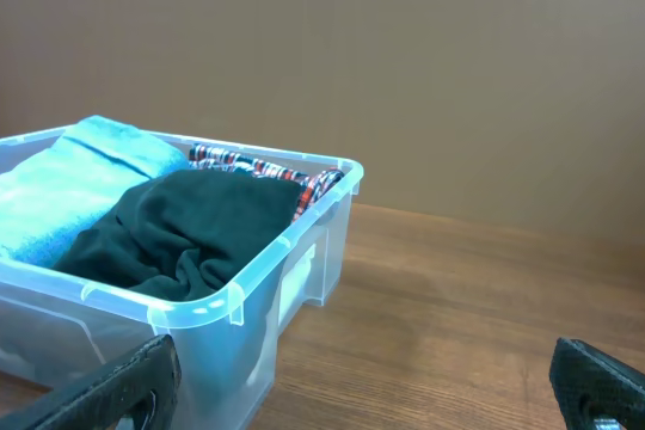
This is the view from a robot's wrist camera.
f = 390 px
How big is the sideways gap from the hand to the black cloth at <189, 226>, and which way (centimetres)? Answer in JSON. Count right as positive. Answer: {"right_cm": -12.9}
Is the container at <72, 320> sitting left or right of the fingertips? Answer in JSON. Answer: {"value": "left"}
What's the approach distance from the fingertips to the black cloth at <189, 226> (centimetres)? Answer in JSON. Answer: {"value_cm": 16.6}
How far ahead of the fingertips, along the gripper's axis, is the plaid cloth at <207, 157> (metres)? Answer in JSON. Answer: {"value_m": 0.347}
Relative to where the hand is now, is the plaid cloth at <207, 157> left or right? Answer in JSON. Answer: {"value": "left"}
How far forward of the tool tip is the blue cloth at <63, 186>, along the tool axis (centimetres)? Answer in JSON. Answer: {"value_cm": 26.3}
